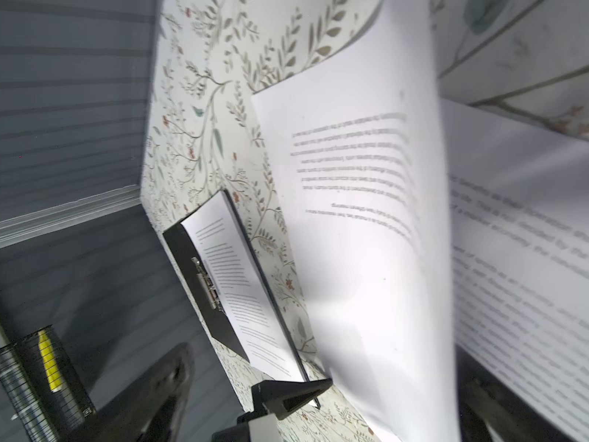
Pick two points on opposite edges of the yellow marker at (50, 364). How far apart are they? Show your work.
Actual size: about 11.9 cm
Endpoints: (41, 330), (57, 390)
Apparent size = sqrt((57 - 41)^2 + (390 - 330)^2) = 62 px
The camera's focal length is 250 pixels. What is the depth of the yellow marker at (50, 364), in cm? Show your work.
Distance = focal length * actual size / apparent size = 250 * 11.9 / 62 = 48.0 cm
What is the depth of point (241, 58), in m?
0.197
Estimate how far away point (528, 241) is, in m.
0.108
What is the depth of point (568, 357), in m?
0.113
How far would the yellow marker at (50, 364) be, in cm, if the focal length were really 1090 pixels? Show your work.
Distance = focal length * actual size / apparent size = 1090 * 11.9 / 62 = 209.2 cm
